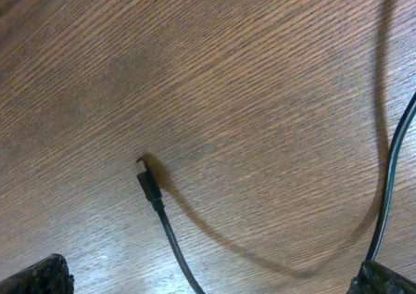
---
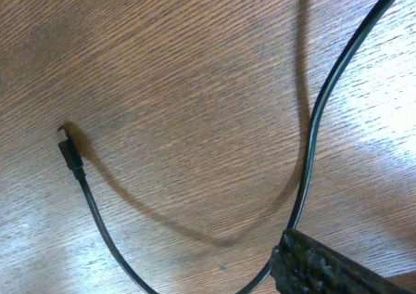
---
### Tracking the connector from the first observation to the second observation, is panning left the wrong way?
no

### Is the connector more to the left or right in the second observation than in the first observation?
left

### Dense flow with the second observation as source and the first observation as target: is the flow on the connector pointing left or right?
right

